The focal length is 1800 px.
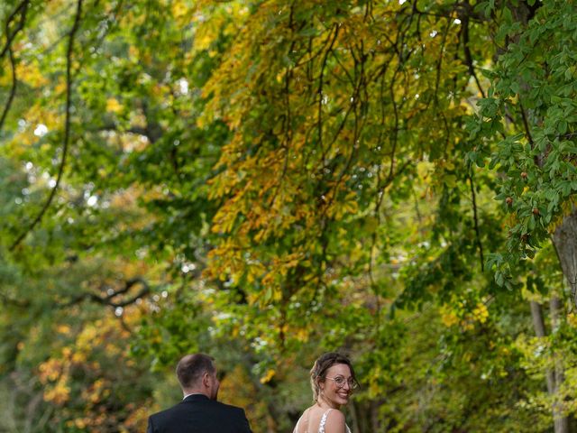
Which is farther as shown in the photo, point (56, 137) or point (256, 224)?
point (56, 137)

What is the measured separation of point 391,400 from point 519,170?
807 inches

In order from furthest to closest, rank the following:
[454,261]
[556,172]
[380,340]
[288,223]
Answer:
[380,340] > [454,261] > [288,223] > [556,172]

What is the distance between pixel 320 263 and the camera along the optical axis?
1634 centimetres

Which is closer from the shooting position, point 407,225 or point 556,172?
point 556,172

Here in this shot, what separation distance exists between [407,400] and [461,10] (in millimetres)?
13441

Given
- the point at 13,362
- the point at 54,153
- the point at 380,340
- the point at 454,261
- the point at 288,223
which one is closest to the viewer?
the point at 288,223

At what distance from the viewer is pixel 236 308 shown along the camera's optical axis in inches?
1001

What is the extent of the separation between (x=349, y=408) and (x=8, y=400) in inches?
924

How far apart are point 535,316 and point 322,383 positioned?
14033 millimetres

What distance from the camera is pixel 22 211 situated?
25.8 meters

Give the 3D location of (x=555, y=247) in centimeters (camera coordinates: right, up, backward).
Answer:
(186, -22, -1251)

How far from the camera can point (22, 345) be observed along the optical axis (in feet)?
181

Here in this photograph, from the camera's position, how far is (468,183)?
70.9 feet

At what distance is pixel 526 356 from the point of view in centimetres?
2019

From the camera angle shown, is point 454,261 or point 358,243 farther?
point 358,243

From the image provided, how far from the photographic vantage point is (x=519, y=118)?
1463 centimetres

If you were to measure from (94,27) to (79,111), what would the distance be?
766 cm

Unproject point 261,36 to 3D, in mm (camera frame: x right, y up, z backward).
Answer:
(-212, 1433, -14328)

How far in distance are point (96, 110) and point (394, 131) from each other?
41.4ft

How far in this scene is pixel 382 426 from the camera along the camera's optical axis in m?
31.2

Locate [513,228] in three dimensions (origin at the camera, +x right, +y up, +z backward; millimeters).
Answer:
(1040, -56, -8312)

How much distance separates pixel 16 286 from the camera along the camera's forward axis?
42.1m
